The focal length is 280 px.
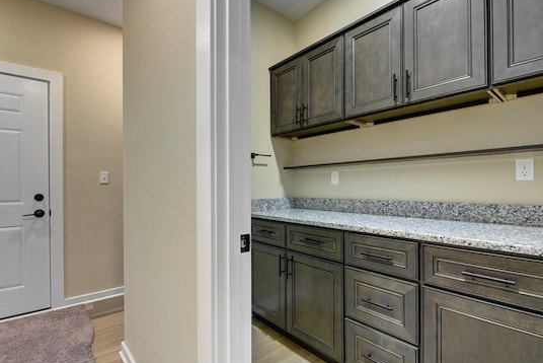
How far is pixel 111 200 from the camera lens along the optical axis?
2723mm

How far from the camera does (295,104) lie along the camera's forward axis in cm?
242

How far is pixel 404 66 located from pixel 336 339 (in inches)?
64.4

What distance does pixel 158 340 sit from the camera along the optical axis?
1.22 m

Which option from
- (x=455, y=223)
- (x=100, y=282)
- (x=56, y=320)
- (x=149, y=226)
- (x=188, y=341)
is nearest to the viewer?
(x=188, y=341)

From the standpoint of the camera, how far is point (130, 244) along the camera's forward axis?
5.23 ft

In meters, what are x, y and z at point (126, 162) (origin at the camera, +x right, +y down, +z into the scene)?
(-0.89, -0.11, 1.68)

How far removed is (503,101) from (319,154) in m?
1.31

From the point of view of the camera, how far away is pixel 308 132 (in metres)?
2.50

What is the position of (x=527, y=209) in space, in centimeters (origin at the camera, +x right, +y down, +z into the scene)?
(129, 14, 149)

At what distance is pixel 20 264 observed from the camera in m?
2.24

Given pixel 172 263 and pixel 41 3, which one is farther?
pixel 41 3

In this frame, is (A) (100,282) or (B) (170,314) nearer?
(B) (170,314)

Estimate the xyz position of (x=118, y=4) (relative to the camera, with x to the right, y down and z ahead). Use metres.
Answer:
(-1.36, -1.56, 2.47)

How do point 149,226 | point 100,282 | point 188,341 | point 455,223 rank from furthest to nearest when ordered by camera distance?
point 100,282 → point 455,223 → point 149,226 → point 188,341

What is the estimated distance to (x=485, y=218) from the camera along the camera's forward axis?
162 centimetres

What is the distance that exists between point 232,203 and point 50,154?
2.40 m

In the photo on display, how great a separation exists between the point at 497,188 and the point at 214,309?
5.45 ft

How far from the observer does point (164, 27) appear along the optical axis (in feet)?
3.88

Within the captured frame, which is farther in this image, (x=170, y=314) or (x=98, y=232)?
(x=98, y=232)

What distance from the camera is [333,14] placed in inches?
98.4

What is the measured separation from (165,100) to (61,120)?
191 centimetres

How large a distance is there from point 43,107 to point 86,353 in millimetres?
2003
